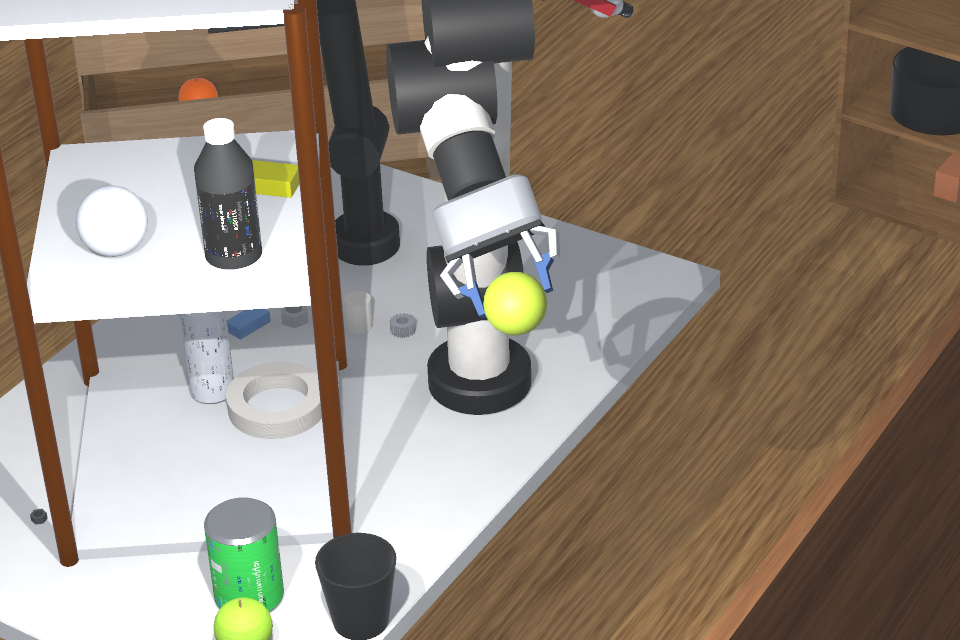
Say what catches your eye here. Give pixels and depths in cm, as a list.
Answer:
- bottle (227, 199): 215.6 cm
- cylinder (358, 312): 265.3 cm

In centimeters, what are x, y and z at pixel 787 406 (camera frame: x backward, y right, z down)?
(-350.7, 49.9, 14.0)

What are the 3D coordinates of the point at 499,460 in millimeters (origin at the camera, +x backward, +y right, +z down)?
(-2467, 22, 160)

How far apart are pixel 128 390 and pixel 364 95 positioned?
1.527 feet

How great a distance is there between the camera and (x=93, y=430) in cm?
251.1

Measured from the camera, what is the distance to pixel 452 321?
97.17 inches

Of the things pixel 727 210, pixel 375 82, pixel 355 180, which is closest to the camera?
pixel 355 180

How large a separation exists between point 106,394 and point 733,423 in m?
1.25

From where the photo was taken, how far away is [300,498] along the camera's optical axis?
2.40 meters

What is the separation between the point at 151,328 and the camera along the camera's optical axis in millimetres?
2695

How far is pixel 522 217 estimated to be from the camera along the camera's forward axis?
2147 mm

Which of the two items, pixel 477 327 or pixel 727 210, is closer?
pixel 477 327

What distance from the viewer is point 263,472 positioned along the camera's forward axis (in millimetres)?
2440

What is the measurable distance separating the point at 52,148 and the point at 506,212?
1.866ft

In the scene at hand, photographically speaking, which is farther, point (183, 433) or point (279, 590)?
point (183, 433)

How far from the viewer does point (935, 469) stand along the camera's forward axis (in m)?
2.48

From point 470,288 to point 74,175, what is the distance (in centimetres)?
49.8

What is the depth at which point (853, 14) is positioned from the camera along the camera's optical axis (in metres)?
3.77
